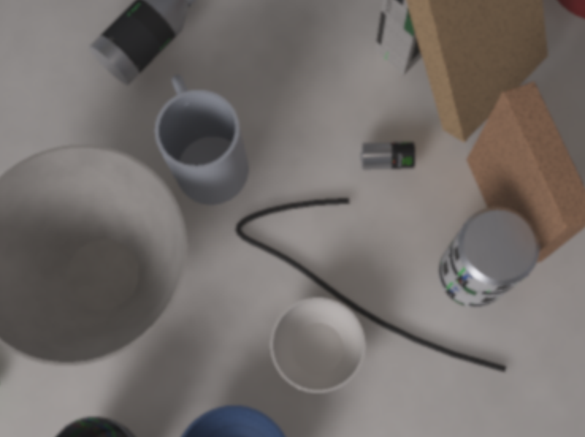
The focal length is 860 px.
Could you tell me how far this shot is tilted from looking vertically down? ~15 deg
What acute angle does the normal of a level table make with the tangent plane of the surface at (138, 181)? ~26 deg
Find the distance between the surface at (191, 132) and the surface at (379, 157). ~0.181 metres
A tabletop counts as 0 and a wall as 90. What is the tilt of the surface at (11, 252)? ~59 deg
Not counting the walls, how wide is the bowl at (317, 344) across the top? ~0.080 metres
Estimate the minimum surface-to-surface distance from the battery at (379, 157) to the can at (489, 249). ~0.081 metres
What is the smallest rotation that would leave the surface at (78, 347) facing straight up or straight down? ~61 deg
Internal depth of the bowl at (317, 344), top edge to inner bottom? ~0.034 metres
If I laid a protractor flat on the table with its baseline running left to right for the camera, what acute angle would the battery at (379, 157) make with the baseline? ~1 deg
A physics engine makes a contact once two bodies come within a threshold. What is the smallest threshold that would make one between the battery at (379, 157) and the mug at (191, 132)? ~0.109 metres
